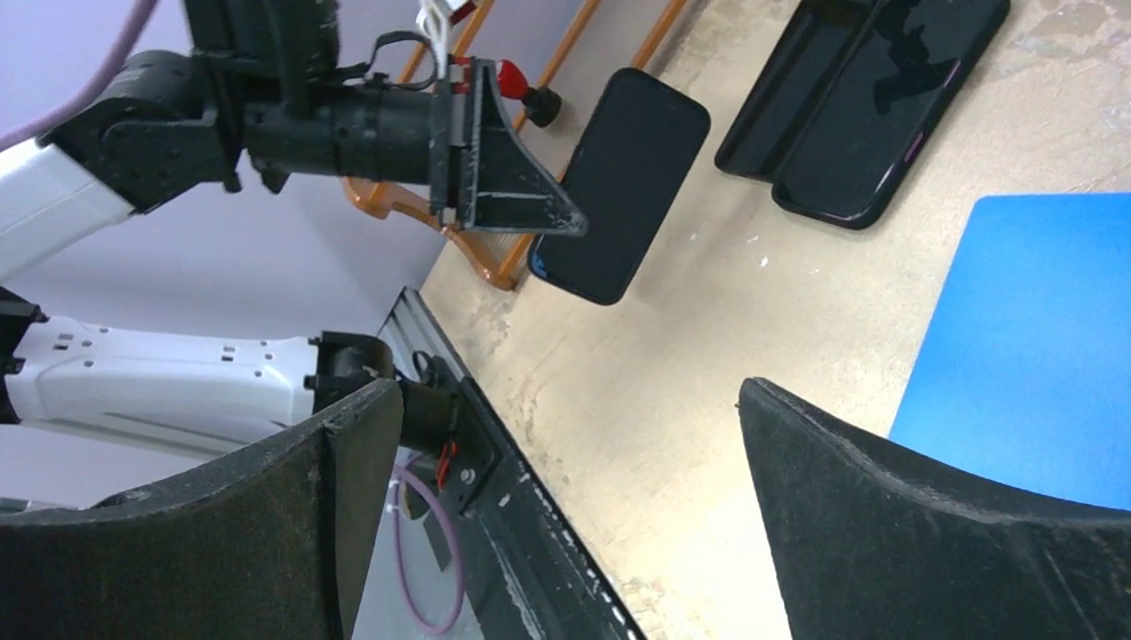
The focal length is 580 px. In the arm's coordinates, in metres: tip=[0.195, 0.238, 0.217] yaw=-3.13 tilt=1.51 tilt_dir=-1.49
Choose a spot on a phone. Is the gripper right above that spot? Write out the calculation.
Phone: pixel (822, 32)
Spot straight below the gripper: (898, 525)
Gap right in the picture ≈ 0.053 m, ignoring height (the point only appears left of the landing spot because of the viewpoint)
Gap up in the picture ≈ 0.317 m
Picture right, in the arm's axes = (cos(yaw), sin(yaw)) = (cos(-3.13), sin(-3.13)) = (-1.000, -0.012)
Picture up, in the arm's axes = (-sin(yaw), cos(yaw)) = (0.012, -1.000)
Move = gap right × picture right + gap up × picture up = 0.053 × (-1.000, -0.012) + 0.317 × (0.012, -1.000) = (-0.049, -0.318) m
New position = tip + move = (0.195, 0.238) + (-0.049, -0.318) = (0.146, -0.080) m
Length of the move = √((-0.049)² + (-0.318)²) = 0.322 m
Lined up (within 0.02 m)? 0.322 ≥ 0.02, so no
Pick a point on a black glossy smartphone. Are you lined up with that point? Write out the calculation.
Black glossy smartphone: pixel (650, 126)
Spot straight below the gripper: (898, 525)
Gap right in the picture ≈ -0.047 m
Gap up in the picture ≈ 0.249 m
Picture right, in the arm's axes = (cos(yaw), sin(yaw)) = (cos(-3.13), sin(-3.13)) = (-1.000, -0.012)
Picture up, in the arm's axes = (-sin(yaw), cos(yaw)) = (0.012, -1.000)
Move = gap right × picture right + gap up × picture up = -0.047 × (-1.000, -0.012) + 0.249 × (0.012, -1.000) = (0.050, -0.248) m
New position = tip + move = (0.195, 0.238) + (0.050, -0.248) = (0.245, -0.010) m
Length of the move = √(0.050² + (-0.248)²) = 0.253 m
Lined up (within 0.02 m)? 0.253 ≥ 0.02, so no
